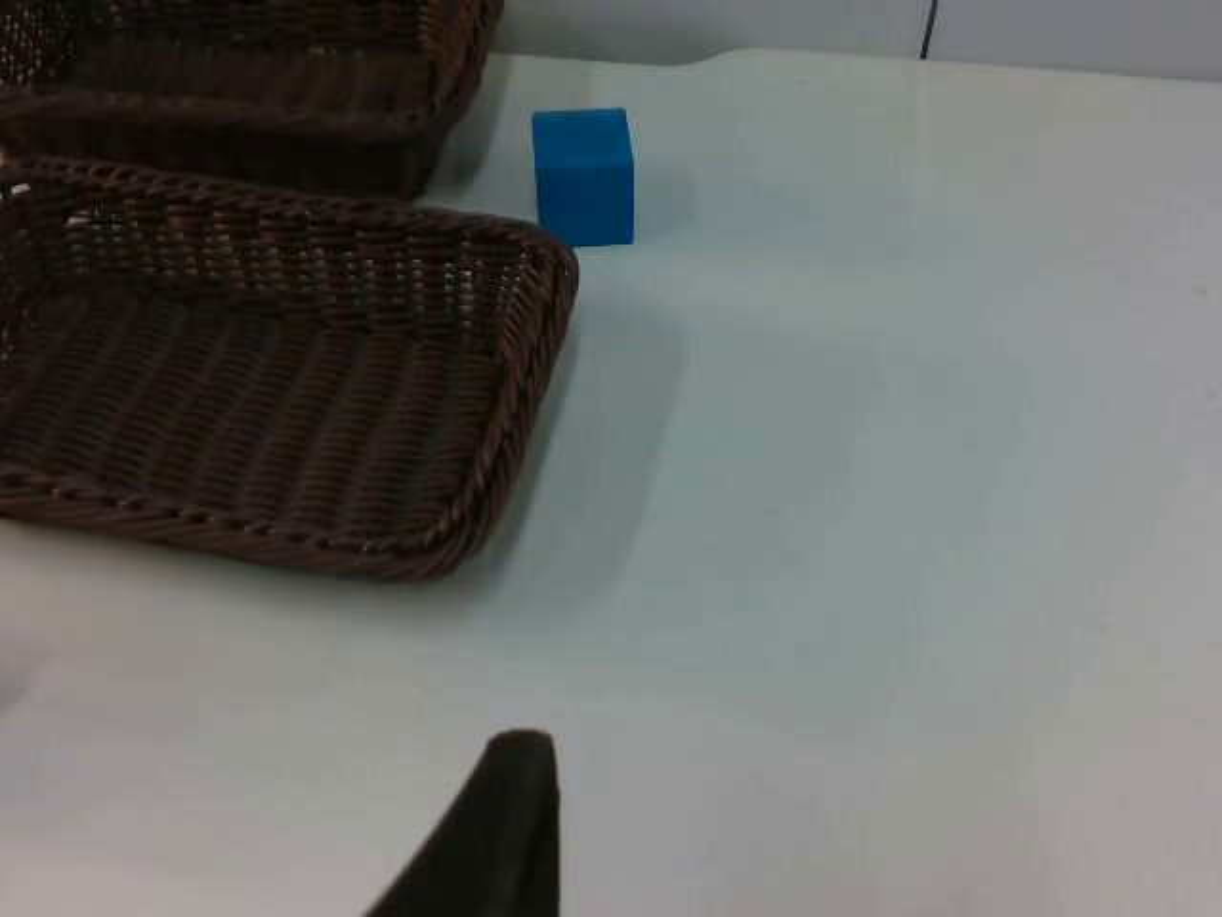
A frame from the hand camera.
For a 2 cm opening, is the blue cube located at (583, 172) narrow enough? No
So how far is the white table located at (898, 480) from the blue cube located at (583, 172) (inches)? 8.5
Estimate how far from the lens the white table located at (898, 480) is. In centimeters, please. 50.2
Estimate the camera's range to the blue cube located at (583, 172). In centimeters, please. 57.1
